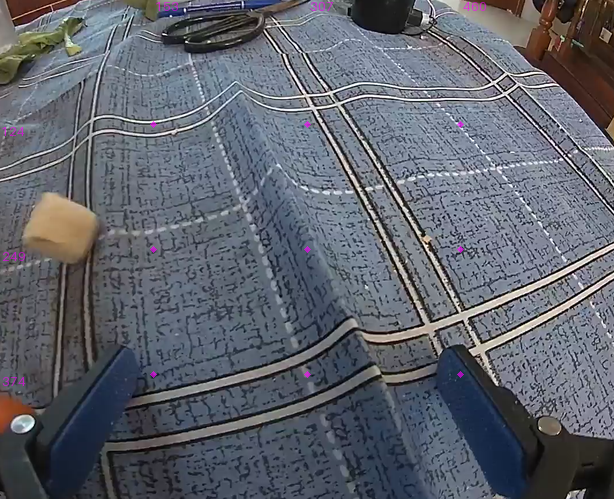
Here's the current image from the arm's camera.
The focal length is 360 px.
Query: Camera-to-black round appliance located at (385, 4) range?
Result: 10.0 inches
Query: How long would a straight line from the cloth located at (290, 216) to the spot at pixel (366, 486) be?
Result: 3.9 inches
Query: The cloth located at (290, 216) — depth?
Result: 5.3 inches
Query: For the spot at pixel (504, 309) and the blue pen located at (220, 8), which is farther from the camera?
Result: The blue pen located at (220, 8)
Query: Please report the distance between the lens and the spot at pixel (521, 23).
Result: 110.5 inches
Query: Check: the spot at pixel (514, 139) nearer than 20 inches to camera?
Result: Yes
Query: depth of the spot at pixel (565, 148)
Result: 7.3 inches
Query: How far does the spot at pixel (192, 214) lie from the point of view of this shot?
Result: 5.6 inches
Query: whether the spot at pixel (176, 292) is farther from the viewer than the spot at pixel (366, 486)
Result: Yes
